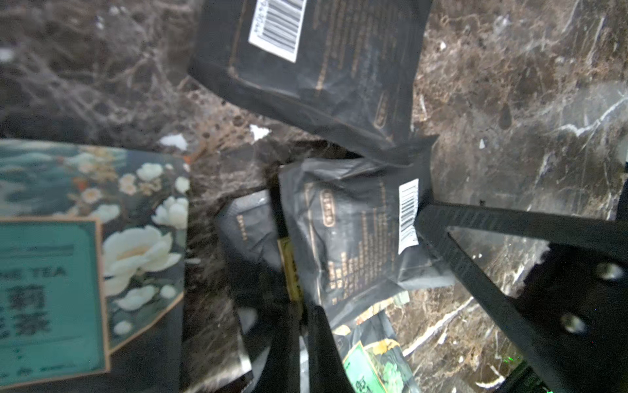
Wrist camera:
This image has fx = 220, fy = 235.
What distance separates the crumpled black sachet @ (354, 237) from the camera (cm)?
approx. 9.7 centimetres
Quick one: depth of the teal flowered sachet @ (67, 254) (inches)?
approx. 2.3 inches
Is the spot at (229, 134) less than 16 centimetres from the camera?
yep
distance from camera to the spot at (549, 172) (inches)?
approx. 7.6 inches
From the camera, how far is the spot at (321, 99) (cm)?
approx. 8.7 centimetres
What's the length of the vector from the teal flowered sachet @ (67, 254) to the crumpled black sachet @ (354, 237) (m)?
approx. 0.092 metres
